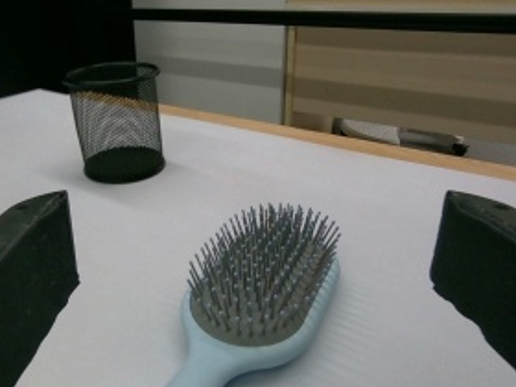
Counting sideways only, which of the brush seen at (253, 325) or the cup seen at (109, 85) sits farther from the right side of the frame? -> the cup
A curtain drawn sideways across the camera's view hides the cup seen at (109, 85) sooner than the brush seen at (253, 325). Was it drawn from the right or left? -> left
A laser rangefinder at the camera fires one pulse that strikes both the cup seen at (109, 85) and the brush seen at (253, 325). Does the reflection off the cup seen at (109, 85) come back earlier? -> no
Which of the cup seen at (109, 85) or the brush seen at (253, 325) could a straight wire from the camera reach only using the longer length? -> the cup
